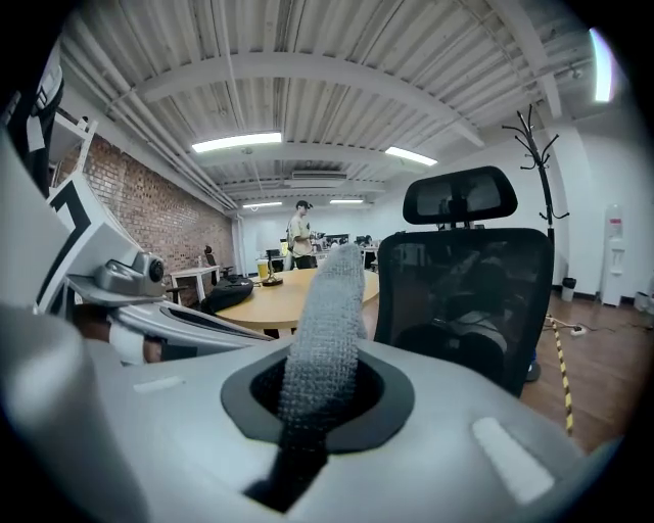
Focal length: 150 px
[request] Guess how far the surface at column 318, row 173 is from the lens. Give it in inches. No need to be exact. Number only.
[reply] 132
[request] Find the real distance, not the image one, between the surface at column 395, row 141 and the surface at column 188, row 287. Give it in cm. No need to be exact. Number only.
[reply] 490
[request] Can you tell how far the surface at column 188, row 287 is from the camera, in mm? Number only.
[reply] 2294
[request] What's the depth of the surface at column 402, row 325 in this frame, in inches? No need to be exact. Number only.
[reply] 15
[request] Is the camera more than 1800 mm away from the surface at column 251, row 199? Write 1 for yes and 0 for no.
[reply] 1
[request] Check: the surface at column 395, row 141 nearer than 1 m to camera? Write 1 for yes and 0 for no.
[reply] 0
